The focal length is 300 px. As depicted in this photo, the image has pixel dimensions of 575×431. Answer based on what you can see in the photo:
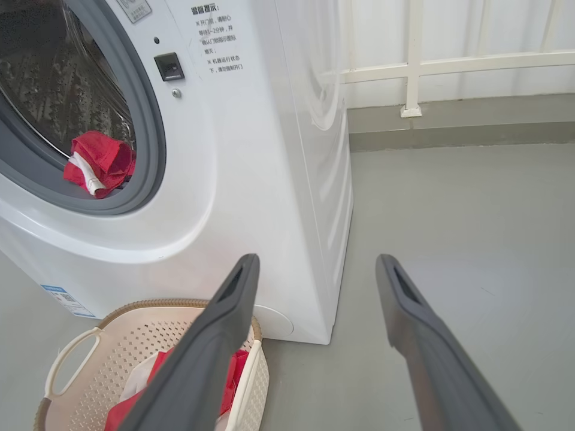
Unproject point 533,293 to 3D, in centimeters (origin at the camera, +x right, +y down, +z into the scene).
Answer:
(45.1, 14.2, 49.2)

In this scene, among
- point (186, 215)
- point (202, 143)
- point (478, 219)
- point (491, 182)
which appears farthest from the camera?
point (491, 182)

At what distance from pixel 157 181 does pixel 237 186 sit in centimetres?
11.6

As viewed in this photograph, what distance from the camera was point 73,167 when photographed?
447 mm

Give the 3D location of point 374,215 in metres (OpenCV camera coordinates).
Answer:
(0.226, 0.001, 0.764)

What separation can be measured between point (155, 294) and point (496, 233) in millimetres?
712

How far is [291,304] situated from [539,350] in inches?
15.84

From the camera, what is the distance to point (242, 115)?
0.260 meters

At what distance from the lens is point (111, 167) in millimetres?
453

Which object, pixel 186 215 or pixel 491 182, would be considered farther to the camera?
pixel 491 182

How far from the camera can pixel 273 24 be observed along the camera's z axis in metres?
0.243

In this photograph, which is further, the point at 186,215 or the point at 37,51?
the point at 37,51

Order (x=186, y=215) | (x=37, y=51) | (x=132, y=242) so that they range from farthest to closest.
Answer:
(x=37, y=51) → (x=132, y=242) → (x=186, y=215)

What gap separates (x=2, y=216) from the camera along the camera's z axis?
46.3 centimetres

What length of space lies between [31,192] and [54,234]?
0.254 feet

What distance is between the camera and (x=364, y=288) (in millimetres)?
587

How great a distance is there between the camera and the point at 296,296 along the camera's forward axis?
40.5 centimetres

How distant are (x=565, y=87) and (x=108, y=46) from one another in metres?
1.399

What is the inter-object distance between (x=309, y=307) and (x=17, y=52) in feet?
2.133

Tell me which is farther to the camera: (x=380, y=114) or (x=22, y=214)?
(x=380, y=114)

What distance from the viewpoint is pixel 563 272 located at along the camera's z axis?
51.0cm

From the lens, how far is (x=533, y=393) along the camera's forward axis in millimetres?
370

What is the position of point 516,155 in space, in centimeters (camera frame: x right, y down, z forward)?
(69.8, -18.6, 85.8)
